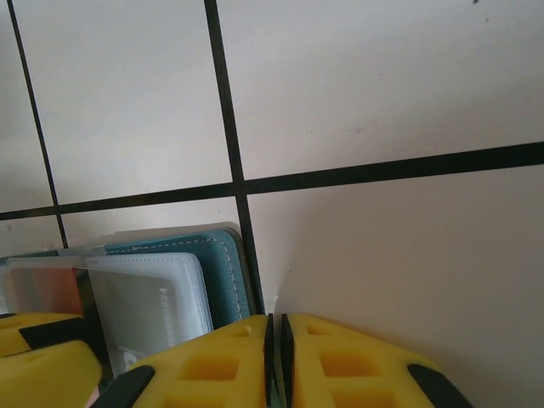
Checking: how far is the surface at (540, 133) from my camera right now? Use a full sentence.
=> The camera is separated from the surface at (540, 133) by 5.7cm.
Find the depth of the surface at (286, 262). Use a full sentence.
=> The surface at (286, 262) appears at a camera distance of 8.9cm.
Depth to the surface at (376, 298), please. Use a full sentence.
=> From where the picture was taken, the surface at (376, 298) is about 7.8cm away.
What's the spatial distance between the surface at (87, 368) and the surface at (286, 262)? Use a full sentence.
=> Measured point to point, the surface at (87, 368) and the surface at (286, 262) are 7.8cm apart.
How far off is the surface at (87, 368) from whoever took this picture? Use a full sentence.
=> From the lens, the surface at (87, 368) is about 10.9cm away.
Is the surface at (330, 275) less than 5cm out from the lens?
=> no
